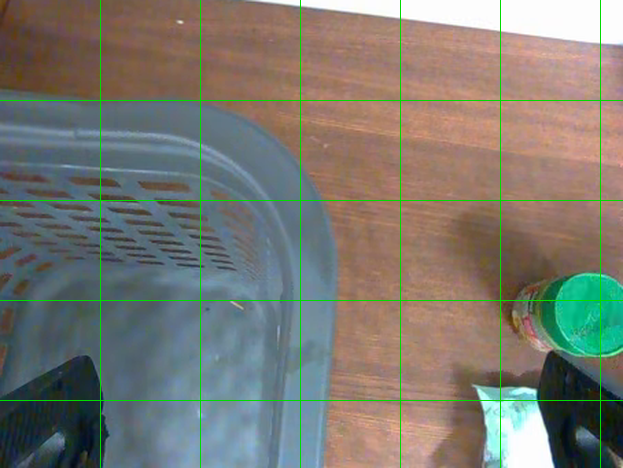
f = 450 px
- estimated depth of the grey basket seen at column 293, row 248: 16.7 centimeters.
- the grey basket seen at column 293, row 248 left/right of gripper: Left.
